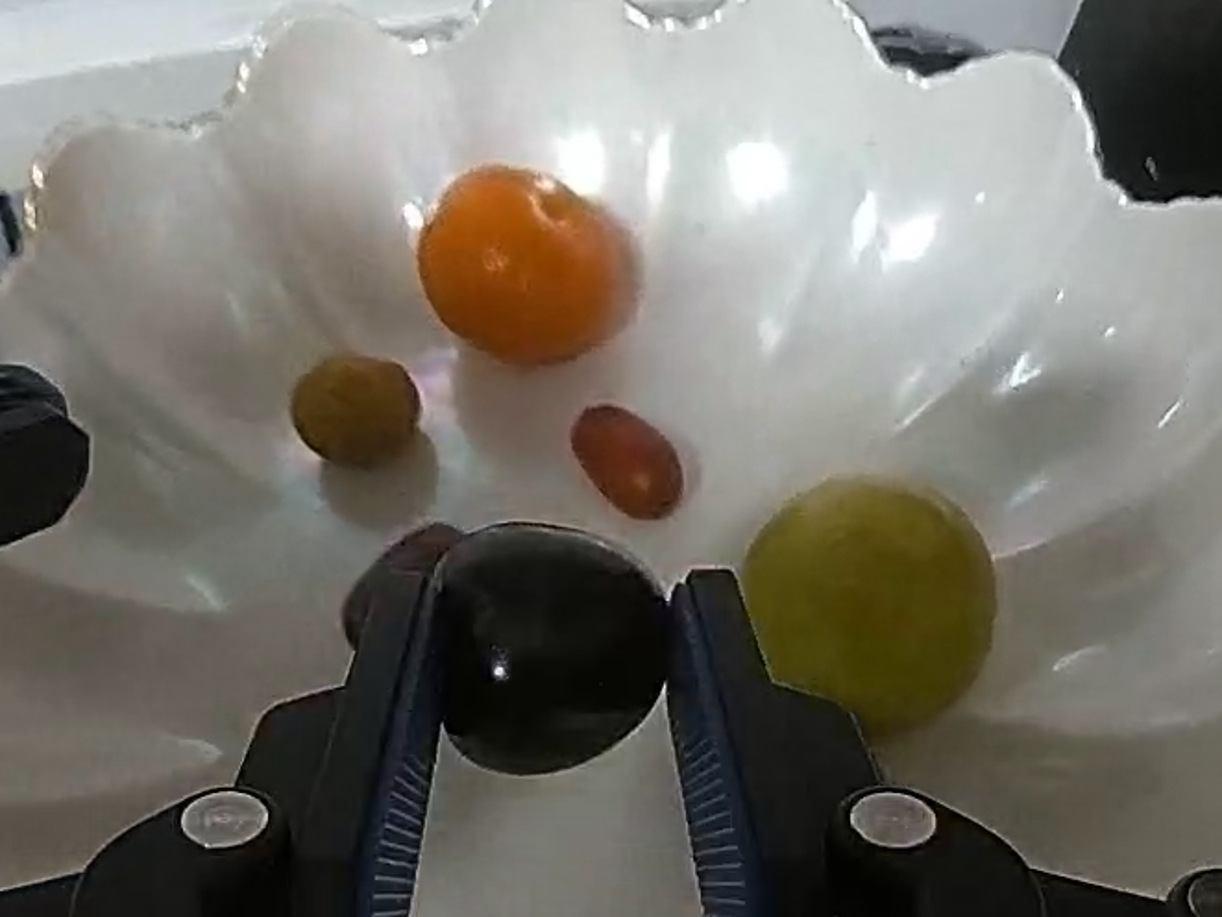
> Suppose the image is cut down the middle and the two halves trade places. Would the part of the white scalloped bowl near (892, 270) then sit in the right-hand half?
no
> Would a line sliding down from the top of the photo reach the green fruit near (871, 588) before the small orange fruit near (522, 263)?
no
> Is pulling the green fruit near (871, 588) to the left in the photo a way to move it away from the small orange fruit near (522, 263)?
no
